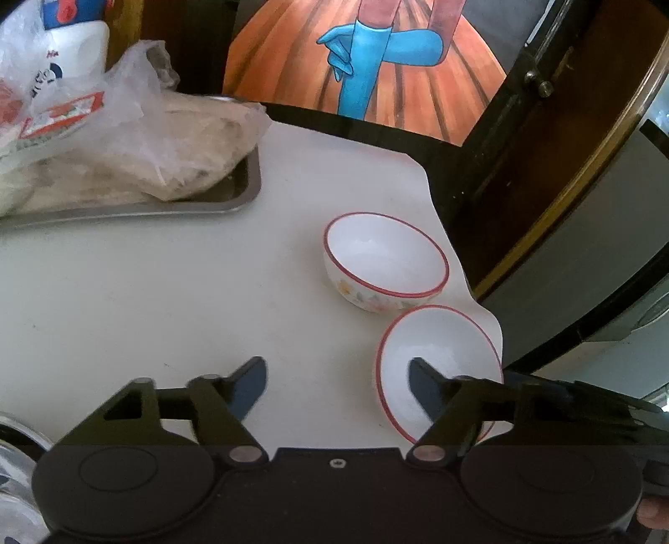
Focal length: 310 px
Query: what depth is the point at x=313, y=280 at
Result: Maybe 222 mm.
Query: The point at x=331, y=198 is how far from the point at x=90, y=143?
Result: Somewhere around 217 mm.
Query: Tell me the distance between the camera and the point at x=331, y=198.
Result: It's about 282 mm away.
